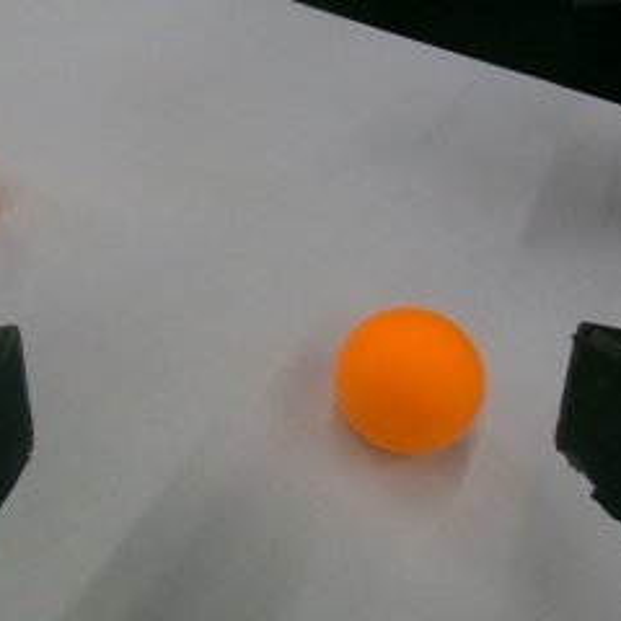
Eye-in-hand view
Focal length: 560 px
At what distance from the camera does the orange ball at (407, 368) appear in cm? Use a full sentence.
Relative to the camera, the orange ball at (407, 368) sits at a depth of 14.1 centimeters.

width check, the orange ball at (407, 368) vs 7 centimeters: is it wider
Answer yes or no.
No.

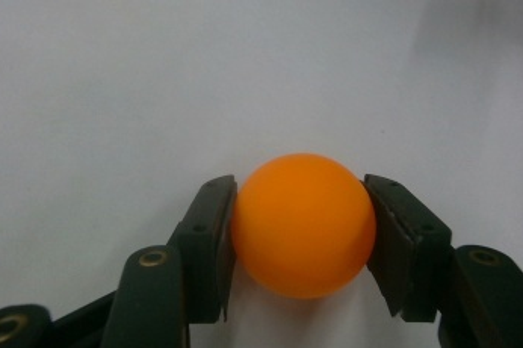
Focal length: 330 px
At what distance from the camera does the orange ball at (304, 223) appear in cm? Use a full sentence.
Relative to the camera, the orange ball at (304, 223) sits at a depth of 7.0 centimeters.

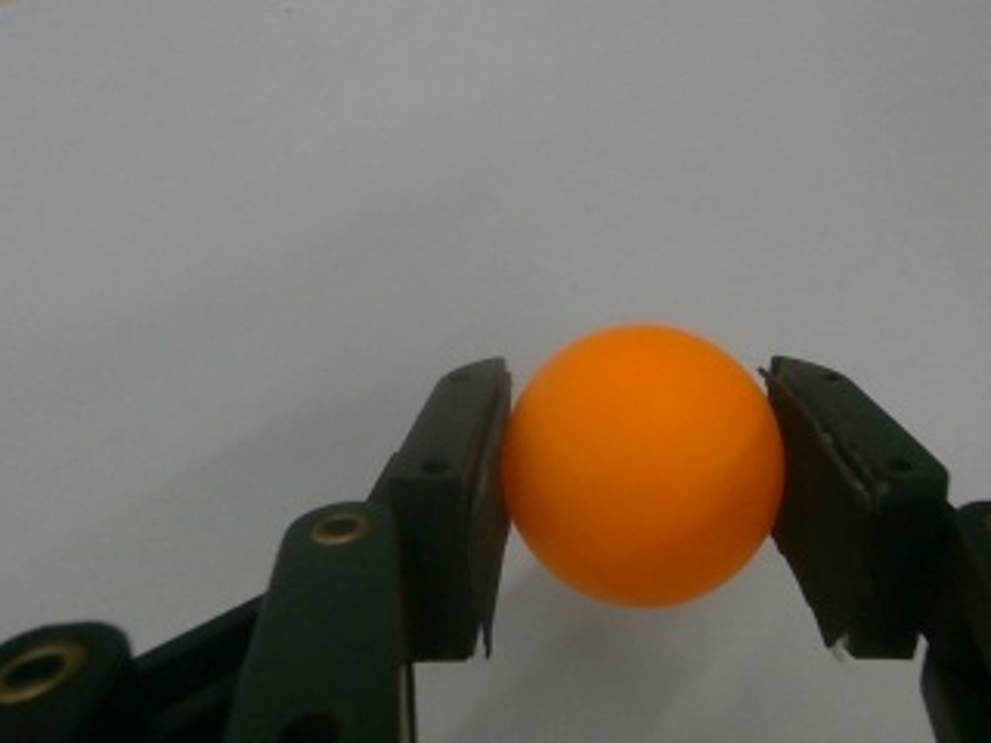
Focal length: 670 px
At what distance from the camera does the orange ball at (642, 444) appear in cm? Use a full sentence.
Relative to the camera, the orange ball at (642, 444) sits at a depth of 7.3 centimeters.

